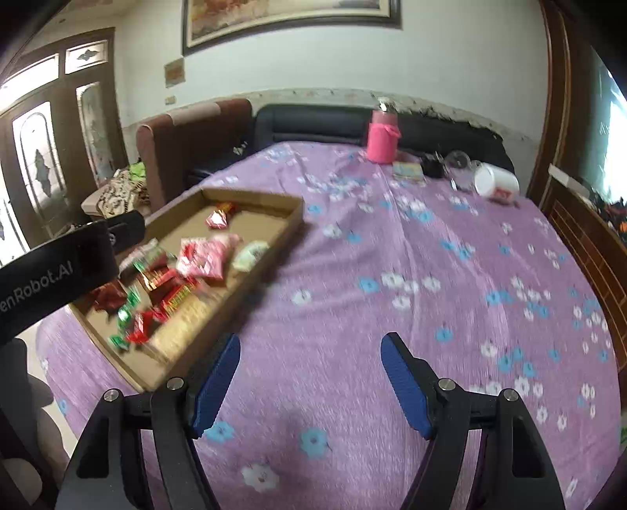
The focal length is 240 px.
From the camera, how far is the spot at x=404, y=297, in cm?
Its depth is about 24.9 cm.

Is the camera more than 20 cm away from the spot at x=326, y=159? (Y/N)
Y

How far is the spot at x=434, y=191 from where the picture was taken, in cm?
That's 47.2 cm.

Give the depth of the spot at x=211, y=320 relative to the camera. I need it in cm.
18.8 cm or so.

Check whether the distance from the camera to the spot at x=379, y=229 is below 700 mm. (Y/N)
Y

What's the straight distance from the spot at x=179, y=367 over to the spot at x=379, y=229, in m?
0.309 m

